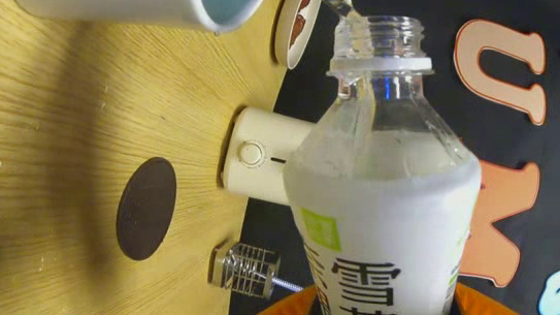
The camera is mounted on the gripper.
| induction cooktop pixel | not in the image |
